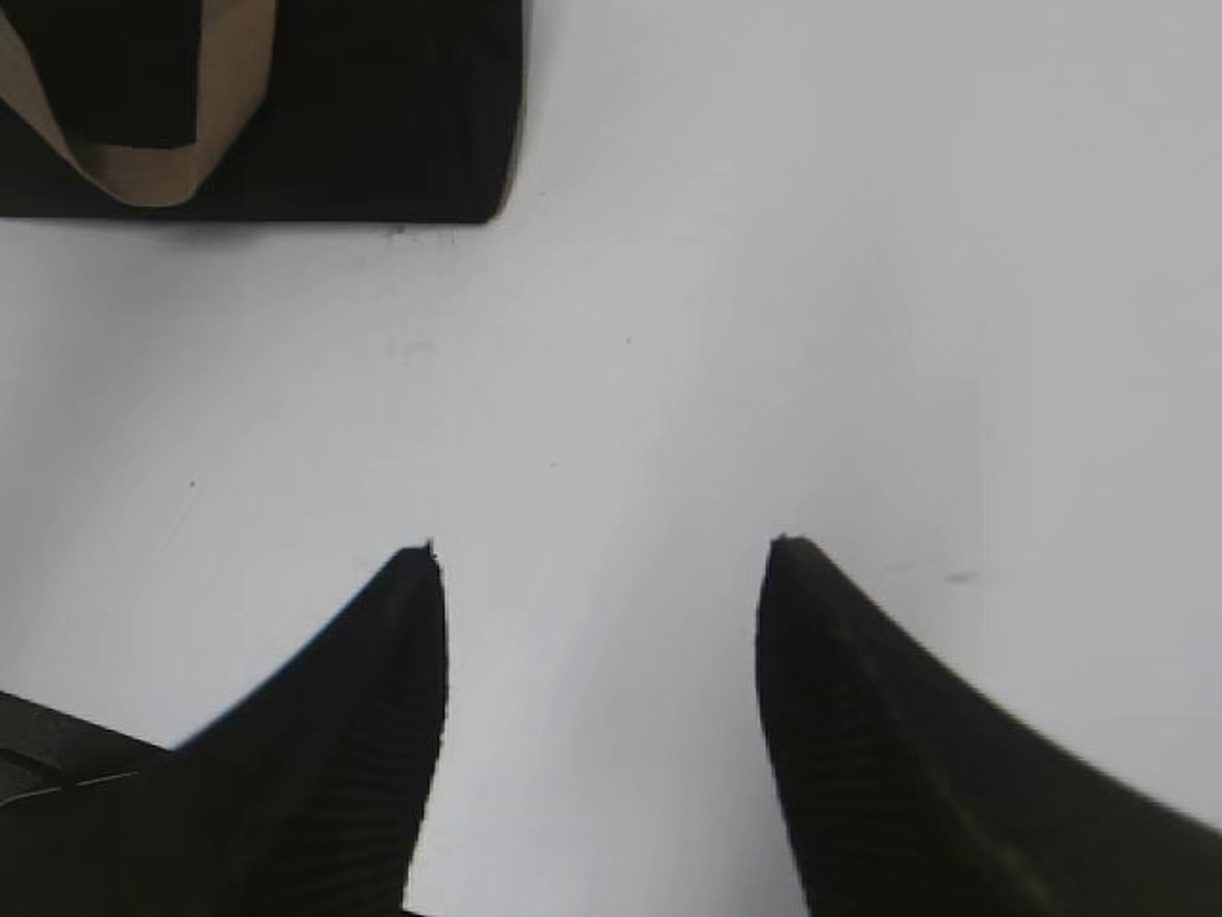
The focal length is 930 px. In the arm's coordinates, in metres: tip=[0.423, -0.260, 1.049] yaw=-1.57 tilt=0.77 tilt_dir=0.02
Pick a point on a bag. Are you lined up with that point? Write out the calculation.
Bag: pixel (142, 90)
Going straight down, the gripper lands at: (605, 712)
Offset right in the picture ≈ -0.181 m
Offset up in the picture ≈ 0.232 m
Picture right, in the arm's axes = (cos(yaw), sin(yaw)) = (cos(-1.57), sin(-1.57)) = (0.001, -1.000)
Picture up, in the arm's axes = (-sin(yaw), cos(yaw)) = (1.000, 0.001)
Move = offset right × picture right + offset up × picture up = -0.181 × (0.001, -1.000) + 0.232 × (1.000, 0.001) = (0.232, 0.181) m
Target = tip + move = (0.423, -0.260) + (0.232, 0.181) = (0.655, -0.079) m
Length of the move = √(0.232² + 0.181²) = 0.294 m
Lined up (within 0.02 m)? 0.294 ≥ 0.02, so no
